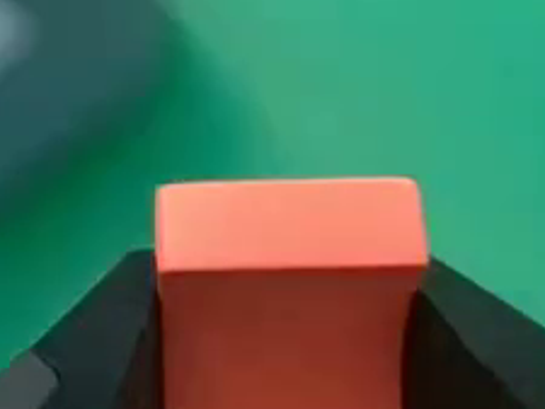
Estimate how far from the lens the red block @ 287,233 is. -> 9 cm.
Would you say the point at 148,110 is behind the point at 352,400, depth-wise, from the camera's view? -> Yes.
Is the point at 396,400 more in the foreground than the point at 81,231? -> Yes.
Looking at this photo, what's the depth of the point at 173,298? -> 9 cm.
